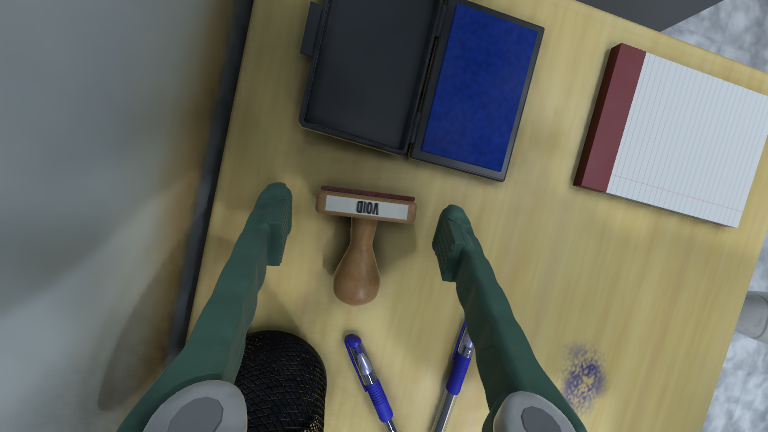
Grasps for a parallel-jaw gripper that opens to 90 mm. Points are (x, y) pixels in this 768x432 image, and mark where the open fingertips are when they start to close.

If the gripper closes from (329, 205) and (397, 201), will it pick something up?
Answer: No

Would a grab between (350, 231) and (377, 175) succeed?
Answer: Yes

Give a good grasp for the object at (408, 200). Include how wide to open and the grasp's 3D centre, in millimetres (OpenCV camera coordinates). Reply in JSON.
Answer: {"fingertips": [[361, 231], [367, 174]], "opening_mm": 39, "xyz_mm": [-13, -9, 197]}

